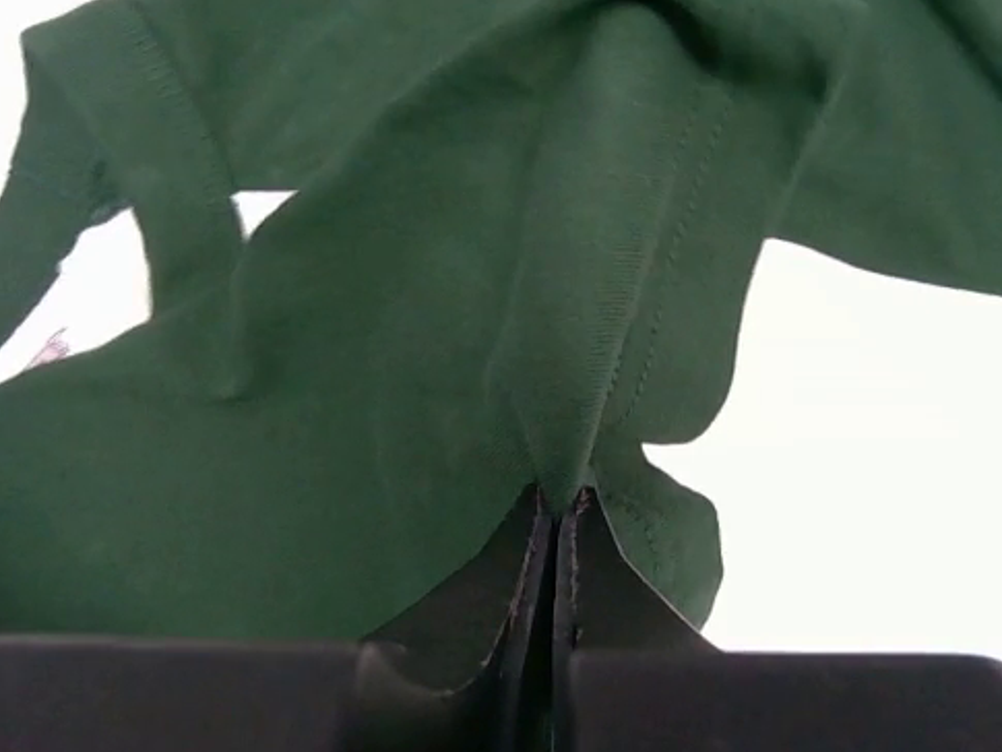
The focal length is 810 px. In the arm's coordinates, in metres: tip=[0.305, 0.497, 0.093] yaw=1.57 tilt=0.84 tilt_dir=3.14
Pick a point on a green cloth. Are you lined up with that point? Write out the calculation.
Green cloth: at (542, 127)
Where the gripper would land if lowered straight down: (572, 466)
Error right in the picture ≈ -0.007 m
Error up in the picture ≈ 0.086 m
Picture right, in the arm's axes = (cos(yaw), sin(yaw)) = (cos(1.57), sin(1.57)) = (0.001, 1.000)
Picture up, in the arm's axes = (-sin(yaw), cos(yaw)) = (-1.000, 0.001)
Move = error right * picture right + error up * picture up = -0.007 * (0.001, 1.000) + 0.086 * (-1.000, 0.001) = (-0.086, -0.007) m
Target = tip + move = (0.305, 0.497) + (-0.086, -0.007) = (0.219, 0.490) m
Length of the move = sqrt((-0.086)^2 + (-0.007)^2) = 0.086 m
Lined up (within 0.02 m)? 0.086 >= 0.02, so no
